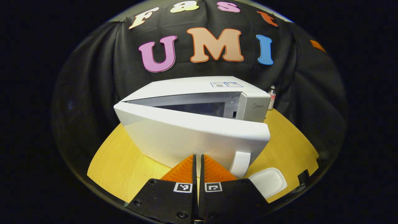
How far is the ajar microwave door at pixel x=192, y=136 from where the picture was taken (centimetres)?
Around 12.9 cm

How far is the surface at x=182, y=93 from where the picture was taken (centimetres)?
Around 21.9 cm

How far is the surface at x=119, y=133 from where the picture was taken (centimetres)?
Around 43.0 cm

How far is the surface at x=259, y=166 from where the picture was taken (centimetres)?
Around 24.8 cm

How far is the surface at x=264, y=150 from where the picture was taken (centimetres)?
Around 30.1 cm

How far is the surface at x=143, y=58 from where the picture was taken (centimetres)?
Around 53.1 cm

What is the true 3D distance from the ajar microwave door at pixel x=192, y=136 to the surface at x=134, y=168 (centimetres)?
Around 32.6 cm

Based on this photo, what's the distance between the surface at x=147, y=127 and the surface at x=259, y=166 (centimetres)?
Around 35.7 cm

